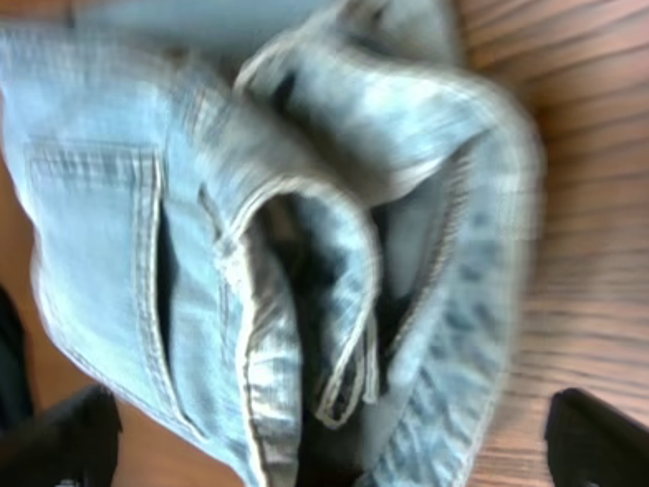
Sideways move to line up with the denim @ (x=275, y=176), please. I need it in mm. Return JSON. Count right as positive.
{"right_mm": -18}
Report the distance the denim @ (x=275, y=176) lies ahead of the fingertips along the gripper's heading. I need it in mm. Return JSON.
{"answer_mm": 92}
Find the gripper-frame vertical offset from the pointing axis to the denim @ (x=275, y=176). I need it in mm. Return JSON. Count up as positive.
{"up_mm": 11}
